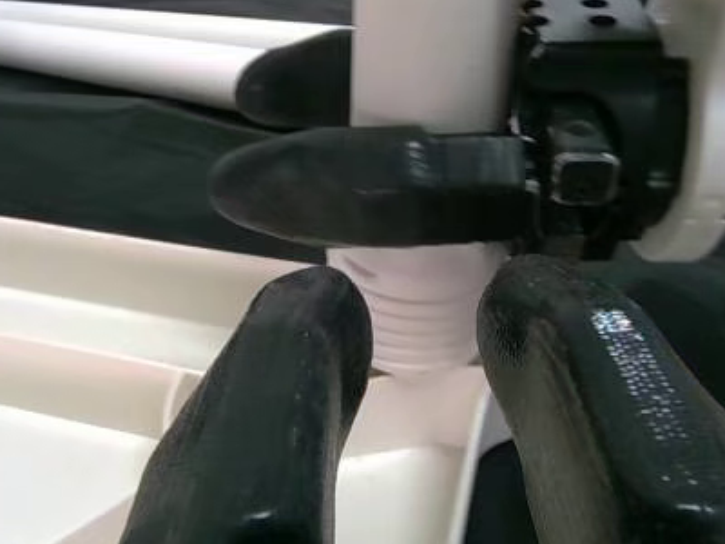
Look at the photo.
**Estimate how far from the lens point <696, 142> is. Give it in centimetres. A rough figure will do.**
15

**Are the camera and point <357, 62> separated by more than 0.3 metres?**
No.

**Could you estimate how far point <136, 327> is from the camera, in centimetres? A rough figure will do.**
26

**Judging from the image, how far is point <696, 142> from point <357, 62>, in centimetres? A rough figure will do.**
7

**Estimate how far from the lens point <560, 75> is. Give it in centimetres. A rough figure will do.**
15

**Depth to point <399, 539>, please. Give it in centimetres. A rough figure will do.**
18

